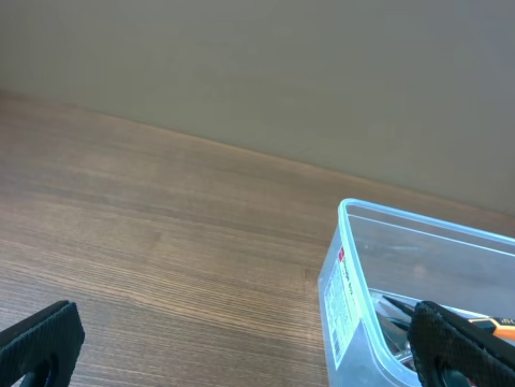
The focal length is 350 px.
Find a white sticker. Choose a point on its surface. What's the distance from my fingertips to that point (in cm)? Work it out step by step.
Where the fingertips would meet: pixel (245, 318), depth ~ 9.5 cm
White sticker: pixel (344, 312), depth ~ 25.2 cm
Forward = object depth - fingertip depth = 25.2 - 9.5 = 15.7 cm
Right of the fingertips ~ 7.1 cm
Down from the fingertips ~ 5.2 cm
Straight-line distance = sqrt(forward**2 + right**2 + down**2) = sqrt(15.7**2 + 7.1**2 + 5.2**2) = 18.0 cm
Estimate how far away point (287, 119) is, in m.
0.592
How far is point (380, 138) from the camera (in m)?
0.592
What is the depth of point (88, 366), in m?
0.242
